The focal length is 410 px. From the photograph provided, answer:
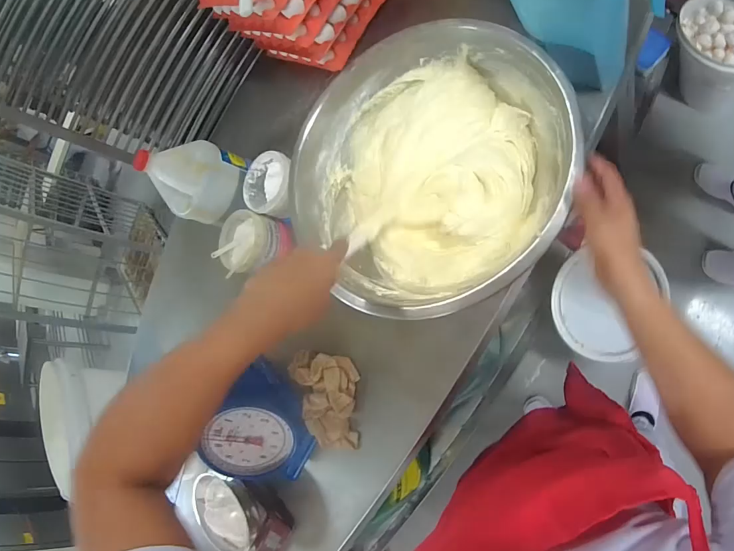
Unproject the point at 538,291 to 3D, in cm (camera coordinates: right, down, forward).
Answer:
(52.7, 5.1, 117.4)

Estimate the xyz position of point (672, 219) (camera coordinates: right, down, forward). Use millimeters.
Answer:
(1216, -219, 1282)

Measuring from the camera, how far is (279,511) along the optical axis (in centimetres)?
71.4

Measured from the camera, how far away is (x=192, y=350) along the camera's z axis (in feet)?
0.994

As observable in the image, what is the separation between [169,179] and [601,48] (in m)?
0.725

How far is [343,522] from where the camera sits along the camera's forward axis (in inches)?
25.29

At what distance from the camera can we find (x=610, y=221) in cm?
31.8

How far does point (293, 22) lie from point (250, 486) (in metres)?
0.920

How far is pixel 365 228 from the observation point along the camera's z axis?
514 mm

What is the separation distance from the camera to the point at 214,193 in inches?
29.02

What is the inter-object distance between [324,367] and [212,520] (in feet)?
1.458

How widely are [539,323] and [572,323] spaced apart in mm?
263

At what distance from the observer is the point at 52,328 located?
342.1 cm

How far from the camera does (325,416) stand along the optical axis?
2.192ft

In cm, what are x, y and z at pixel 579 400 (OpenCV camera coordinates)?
(39.4, 24.4, 66.8)

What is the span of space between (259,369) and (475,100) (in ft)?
2.009

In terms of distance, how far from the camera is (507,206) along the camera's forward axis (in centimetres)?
48.8
